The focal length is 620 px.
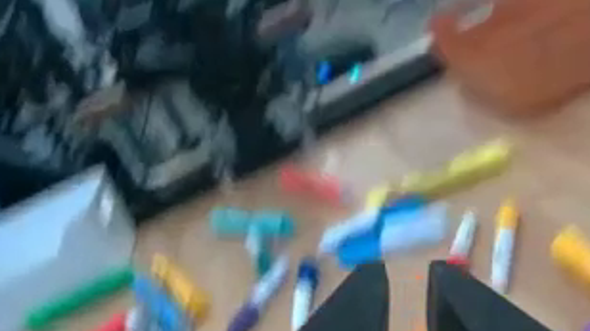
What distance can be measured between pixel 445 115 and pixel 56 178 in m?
0.48

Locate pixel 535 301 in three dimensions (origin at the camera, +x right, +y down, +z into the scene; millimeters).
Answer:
(132, 75, 329)

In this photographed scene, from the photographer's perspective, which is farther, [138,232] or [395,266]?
[138,232]

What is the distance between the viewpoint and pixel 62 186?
754 mm

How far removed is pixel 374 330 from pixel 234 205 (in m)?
0.58

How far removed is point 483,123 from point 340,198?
0.471 feet

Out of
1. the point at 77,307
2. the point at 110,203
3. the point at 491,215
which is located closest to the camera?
the point at 491,215

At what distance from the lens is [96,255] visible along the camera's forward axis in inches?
24.53

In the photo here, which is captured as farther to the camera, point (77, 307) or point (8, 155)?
point (8, 155)

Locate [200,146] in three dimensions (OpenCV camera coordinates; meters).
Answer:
(-0.108, -0.022, 0.738)

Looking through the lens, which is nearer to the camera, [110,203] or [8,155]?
[110,203]

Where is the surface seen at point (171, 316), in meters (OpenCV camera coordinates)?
(-0.098, 0.122, 0.505)

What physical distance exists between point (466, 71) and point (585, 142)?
0.18 m

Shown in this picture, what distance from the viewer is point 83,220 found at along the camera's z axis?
61.7 centimetres

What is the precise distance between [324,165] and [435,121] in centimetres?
11.8

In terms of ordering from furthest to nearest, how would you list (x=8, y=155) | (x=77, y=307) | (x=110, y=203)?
(x=8, y=155) > (x=110, y=203) > (x=77, y=307)

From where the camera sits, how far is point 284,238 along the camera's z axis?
20.98 inches

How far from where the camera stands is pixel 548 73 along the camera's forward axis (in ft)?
1.74

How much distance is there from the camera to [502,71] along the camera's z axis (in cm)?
53.7

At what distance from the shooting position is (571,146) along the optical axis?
0.45 meters

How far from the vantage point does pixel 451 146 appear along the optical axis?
0.54 meters

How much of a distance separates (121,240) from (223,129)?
0.17m

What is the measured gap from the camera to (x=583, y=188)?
1.301ft
